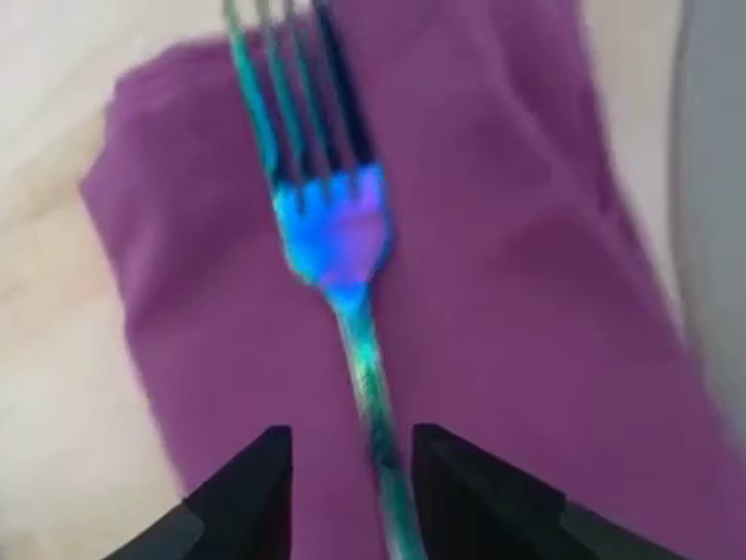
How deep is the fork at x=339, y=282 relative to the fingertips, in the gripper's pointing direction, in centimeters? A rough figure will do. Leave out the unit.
4

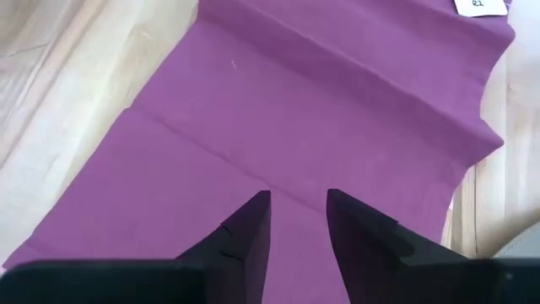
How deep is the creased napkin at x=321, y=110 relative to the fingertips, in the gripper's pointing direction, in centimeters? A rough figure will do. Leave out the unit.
11

